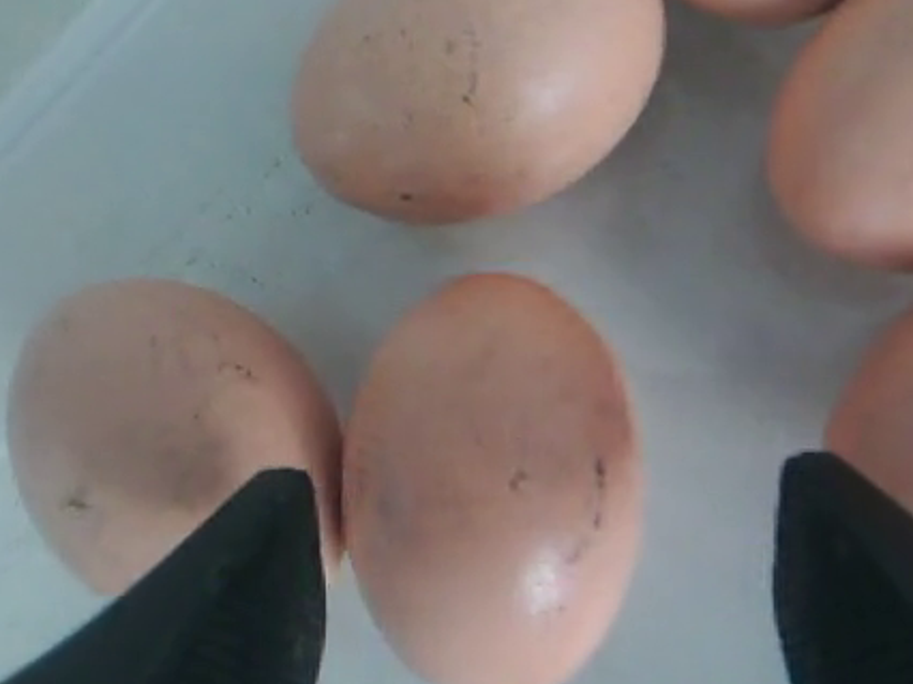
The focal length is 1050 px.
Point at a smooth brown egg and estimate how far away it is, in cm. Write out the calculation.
Position in the image: (489, 56)
Opposite edges: (301, 68), (659, 68)
Size in the image = 659 - 301 = 358 px
Physical size ≈ 5.0 cm
Distance from the camera = focal length · physical size / size in the image = 1050 · 5.0 / 358 = 14.7 cm
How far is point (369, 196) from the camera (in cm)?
15.0
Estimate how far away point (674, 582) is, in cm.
17.0
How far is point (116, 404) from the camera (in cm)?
14.4
